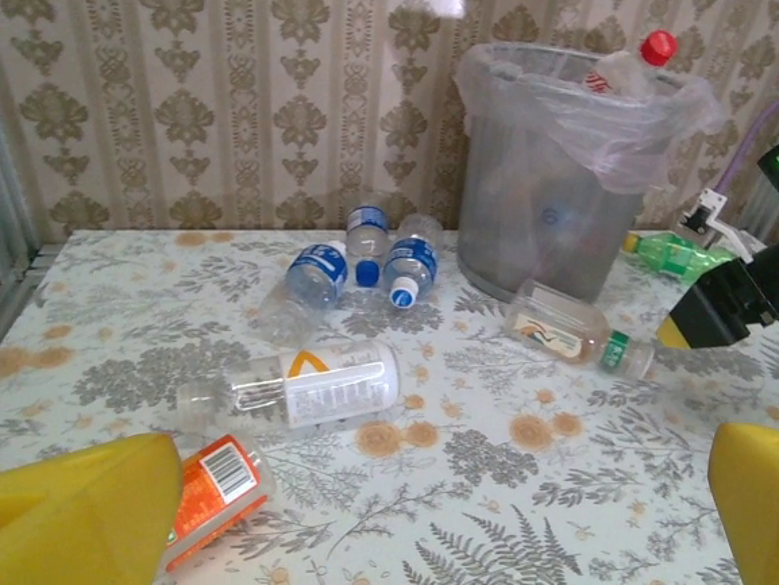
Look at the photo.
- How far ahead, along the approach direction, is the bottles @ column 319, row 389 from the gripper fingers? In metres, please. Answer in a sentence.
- Along the gripper's pointing direction, the bottles @ column 319, row 389 lies ahead of the fingertips by 0.28 m.
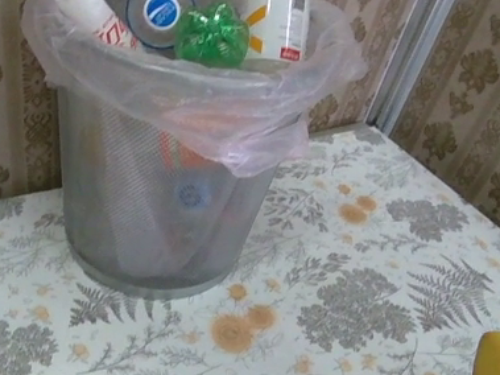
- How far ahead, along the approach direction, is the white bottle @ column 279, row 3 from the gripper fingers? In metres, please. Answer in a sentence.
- Along the gripper's pointing direction, the white bottle @ column 279, row 3 lies ahead of the fingertips by 0.42 m.
